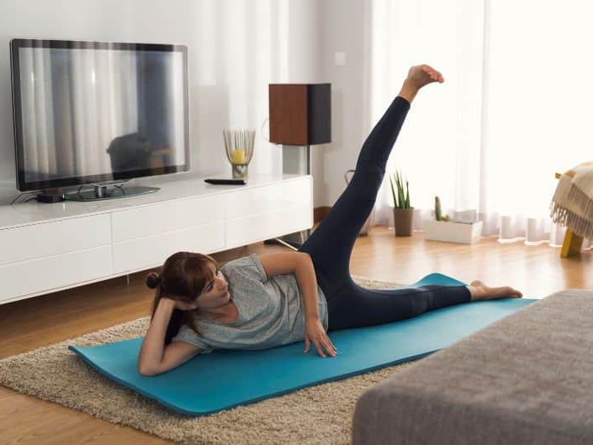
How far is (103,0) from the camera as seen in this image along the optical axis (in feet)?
14.9

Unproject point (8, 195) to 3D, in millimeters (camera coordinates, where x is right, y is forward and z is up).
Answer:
(-1429, 4140, 134)

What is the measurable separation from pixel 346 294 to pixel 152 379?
86 cm

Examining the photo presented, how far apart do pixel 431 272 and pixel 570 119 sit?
1482mm

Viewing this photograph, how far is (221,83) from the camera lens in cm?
535

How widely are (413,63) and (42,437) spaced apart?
416cm

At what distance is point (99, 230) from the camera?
12.7ft

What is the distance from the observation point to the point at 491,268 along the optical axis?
4.71 m

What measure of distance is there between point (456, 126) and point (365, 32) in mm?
982

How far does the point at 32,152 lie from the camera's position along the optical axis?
395 centimetres

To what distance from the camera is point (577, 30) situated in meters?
5.15

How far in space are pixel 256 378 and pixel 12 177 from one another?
204 cm

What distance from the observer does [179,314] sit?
2.83 m

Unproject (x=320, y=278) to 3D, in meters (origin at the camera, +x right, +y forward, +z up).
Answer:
(0.09, 3.14, -0.21)

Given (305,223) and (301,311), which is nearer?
(301,311)

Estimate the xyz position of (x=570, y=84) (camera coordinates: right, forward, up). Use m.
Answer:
(1.71, 5.22, 0.86)

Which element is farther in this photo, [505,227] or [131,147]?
[505,227]

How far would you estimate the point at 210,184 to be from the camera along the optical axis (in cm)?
484

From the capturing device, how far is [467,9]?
5538 millimetres

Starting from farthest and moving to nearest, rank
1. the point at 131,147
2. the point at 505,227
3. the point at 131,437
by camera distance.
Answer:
the point at 505,227
the point at 131,147
the point at 131,437

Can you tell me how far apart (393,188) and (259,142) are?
102 centimetres

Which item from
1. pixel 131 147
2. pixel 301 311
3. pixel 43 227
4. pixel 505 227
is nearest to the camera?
pixel 301 311
